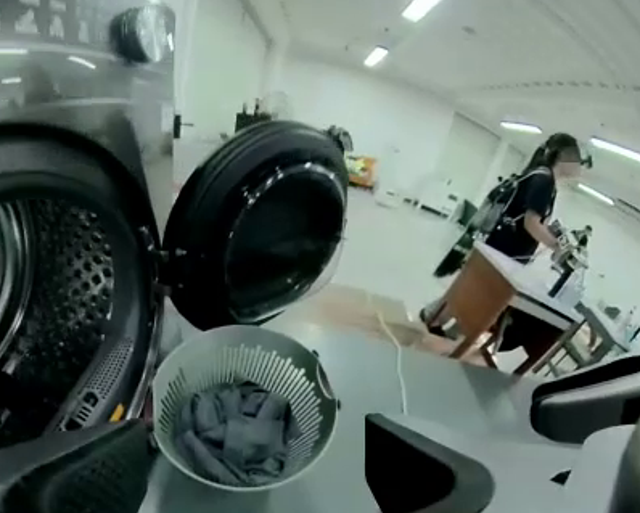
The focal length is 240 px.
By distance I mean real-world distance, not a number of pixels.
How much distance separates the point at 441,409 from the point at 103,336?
110.9cm

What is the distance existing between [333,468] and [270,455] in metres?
0.228

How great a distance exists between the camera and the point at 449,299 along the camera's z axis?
1.360 meters

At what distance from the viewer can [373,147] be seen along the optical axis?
565.3 centimetres

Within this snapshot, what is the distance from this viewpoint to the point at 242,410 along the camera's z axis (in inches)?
17.91

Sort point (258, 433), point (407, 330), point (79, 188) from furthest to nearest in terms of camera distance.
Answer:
point (407, 330) → point (258, 433) → point (79, 188)

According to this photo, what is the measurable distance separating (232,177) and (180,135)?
1.735 m

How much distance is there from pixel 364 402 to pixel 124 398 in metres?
0.726

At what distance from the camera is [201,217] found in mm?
322

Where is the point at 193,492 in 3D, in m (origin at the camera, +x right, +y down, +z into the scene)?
(-0.260, 0.547, 0.348)

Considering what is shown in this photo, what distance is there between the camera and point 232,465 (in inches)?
13.89

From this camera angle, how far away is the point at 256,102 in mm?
2773

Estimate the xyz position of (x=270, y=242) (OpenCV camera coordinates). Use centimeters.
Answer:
(-9.2, -2.9, 46.4)

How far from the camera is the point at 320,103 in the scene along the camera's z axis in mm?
5196

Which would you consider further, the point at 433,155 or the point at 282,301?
the point at 433,155

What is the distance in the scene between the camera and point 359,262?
97.06 inches

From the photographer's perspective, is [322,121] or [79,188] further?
[322,121]

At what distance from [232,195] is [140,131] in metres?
0.151

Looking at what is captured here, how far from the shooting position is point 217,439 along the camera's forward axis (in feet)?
1.247

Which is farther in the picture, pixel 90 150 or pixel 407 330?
pixel 407 330

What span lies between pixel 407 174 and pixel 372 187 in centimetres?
89.6

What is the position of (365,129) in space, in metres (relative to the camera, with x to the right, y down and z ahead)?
(1.102, -2.837, 5.478)

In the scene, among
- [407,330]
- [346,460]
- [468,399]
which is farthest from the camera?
[407,330]
